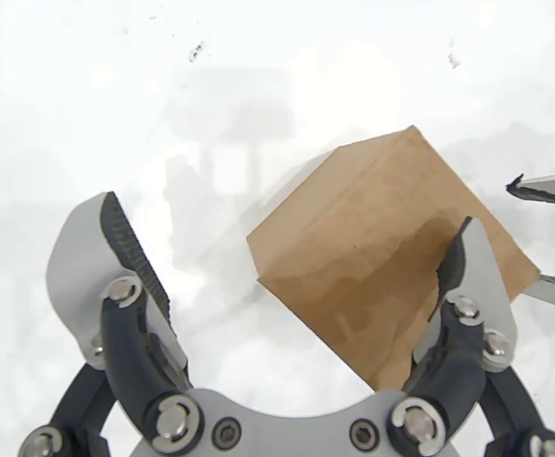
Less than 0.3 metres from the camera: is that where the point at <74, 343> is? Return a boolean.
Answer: true
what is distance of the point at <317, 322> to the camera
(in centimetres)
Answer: 11.8
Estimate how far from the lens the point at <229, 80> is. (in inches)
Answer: 7.0
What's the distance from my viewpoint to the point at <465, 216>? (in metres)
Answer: 0.115
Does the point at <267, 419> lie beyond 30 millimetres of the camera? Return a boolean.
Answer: true
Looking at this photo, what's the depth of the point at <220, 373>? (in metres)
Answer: 0.204
